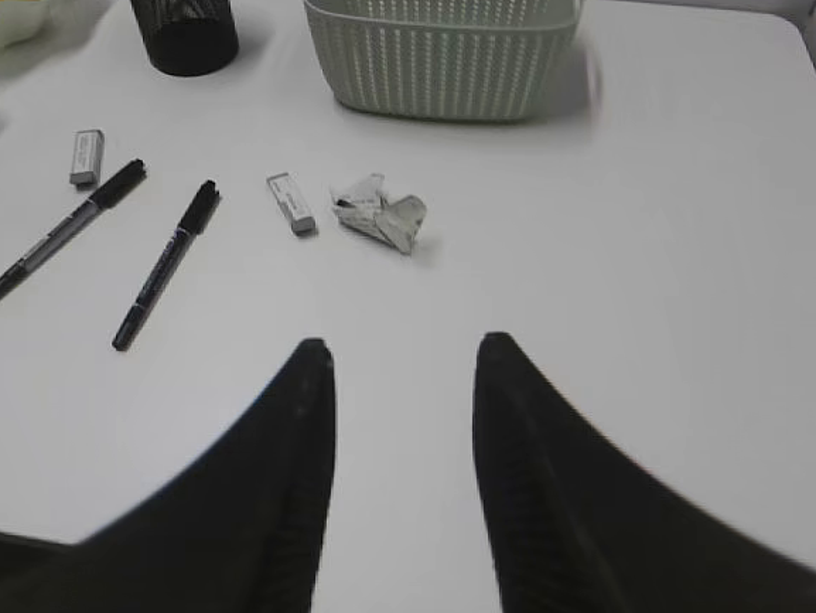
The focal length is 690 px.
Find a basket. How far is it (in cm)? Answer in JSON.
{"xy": [432, 57], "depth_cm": 49.7}
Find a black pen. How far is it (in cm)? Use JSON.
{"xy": [108, 196], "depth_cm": 48.2}
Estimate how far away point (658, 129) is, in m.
0.549
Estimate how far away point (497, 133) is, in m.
0.544
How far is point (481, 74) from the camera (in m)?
0.507
